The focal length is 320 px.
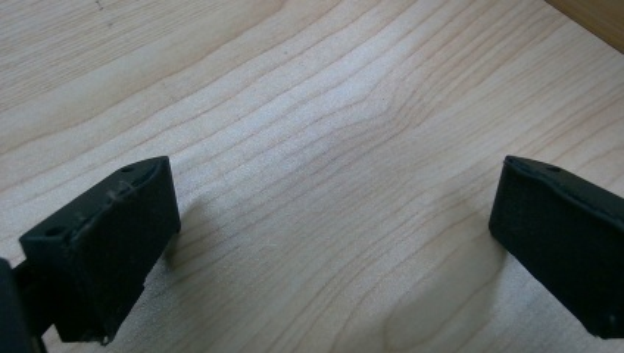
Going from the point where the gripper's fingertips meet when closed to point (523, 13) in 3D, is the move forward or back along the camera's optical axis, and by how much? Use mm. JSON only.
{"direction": "forward", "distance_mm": 20}

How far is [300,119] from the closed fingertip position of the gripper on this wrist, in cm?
1.7

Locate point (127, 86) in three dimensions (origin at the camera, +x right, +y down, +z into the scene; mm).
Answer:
(-66, -32, 113)

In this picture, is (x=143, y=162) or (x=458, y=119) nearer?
(x=143, y=162)

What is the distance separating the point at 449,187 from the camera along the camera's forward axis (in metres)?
0.100

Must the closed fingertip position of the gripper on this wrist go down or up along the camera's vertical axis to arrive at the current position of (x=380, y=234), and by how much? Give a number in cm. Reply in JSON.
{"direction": "down", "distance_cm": 2.2}

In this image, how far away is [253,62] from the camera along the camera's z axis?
0.118 m

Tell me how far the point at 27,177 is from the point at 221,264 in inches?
2.71

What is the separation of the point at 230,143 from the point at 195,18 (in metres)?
0.059

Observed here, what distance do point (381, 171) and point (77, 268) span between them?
0.080 m

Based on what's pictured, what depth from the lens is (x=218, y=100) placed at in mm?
111

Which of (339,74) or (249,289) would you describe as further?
(339,74)

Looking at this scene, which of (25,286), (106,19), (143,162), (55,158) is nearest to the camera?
(25,286)

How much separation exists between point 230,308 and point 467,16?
137mm

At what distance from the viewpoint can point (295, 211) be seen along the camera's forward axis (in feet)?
0.318

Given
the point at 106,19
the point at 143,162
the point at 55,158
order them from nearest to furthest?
1. the point at 143,162
2. the point at 55,158
3. the point at 106,19

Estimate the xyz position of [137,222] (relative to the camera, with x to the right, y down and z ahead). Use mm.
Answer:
(-37, 10, 67)

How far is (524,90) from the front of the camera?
0.114 meters

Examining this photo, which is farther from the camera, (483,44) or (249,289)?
(483,44)

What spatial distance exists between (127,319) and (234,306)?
0.029 meters

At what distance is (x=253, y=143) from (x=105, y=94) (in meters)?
0.057

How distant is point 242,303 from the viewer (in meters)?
0.087

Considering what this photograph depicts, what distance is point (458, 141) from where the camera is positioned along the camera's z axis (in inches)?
4.17

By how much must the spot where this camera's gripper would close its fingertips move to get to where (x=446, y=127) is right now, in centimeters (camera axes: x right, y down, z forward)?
(4.1, -1.2, 0.0)

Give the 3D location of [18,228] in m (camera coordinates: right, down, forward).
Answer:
(-0.087, 0.015, 0.093)

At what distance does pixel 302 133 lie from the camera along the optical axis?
4.21 inches

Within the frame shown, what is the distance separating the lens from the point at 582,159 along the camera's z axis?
104 millimetres
